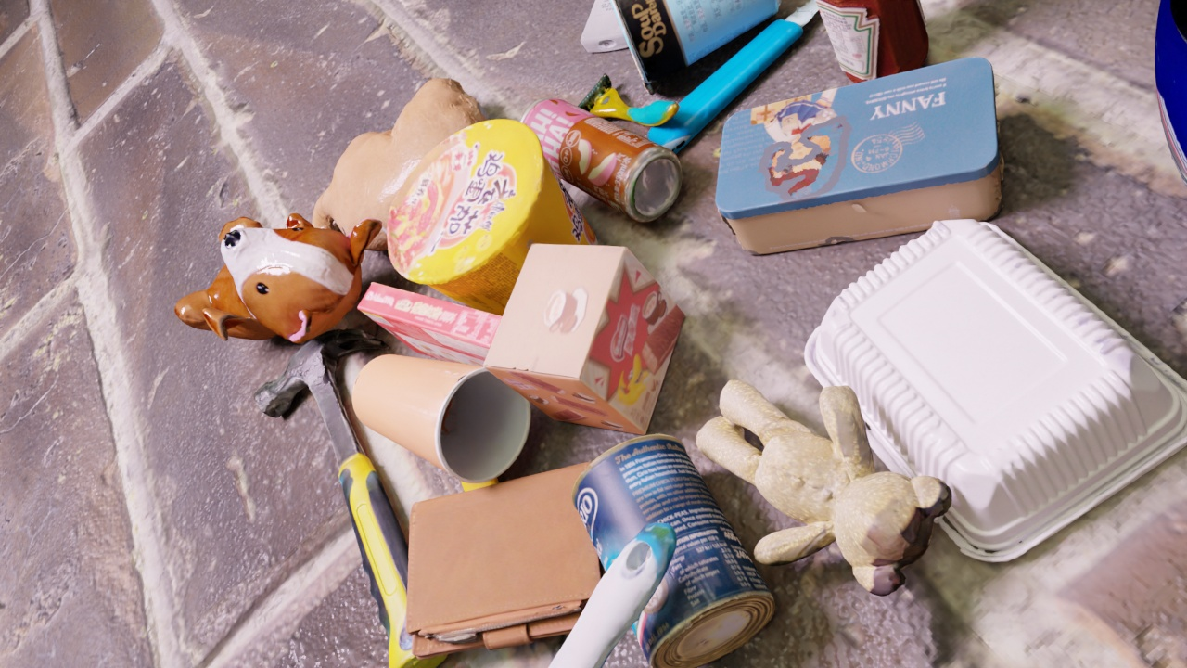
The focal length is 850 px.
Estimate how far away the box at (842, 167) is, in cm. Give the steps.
Edges: (716, 184), (998, 135)
Physical size across the view ~ 18.1 cm
Apparent size = sqrt((998 - 716)**2 + (184 - 135)**2) = 286 px
Depth = focal length * physical size / apparent size = 850 * 18.1 / 286 = 53.8 cm
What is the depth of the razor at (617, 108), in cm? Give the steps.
Edges: (590, 90), (668, 121)
Physical size across the view ~ 6.7 cm
Apparent size = sqrt((668 - 590)**2 + (121 - 90)**2) = 84 px
Depth = focal length * physical size / apparent size = 850 * 6.7 / 84 = 67.8 cm
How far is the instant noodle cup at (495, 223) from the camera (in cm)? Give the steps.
Edges: (397, 271), (546, 158)
Physical size across the view ~ 14.1 cm
Apparent size = sqrt((546 - 397)**2 + (271 - 158)**2) = 187 px
Depth = focal length * physical size / apparent size = 850 * 14.1 / 187 = 64.1 cm
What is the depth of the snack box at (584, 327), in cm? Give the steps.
Edges: (620, 246), (561, 421)
Physical size across the view ~ 12.2 cm
Apparent size = sqrt((620 - 561)**2 + (421 - 246)**2) = 185 px
Depth = focal length * physical size / apparent size = 850 * 12.2 / 185 = 56.1 cm
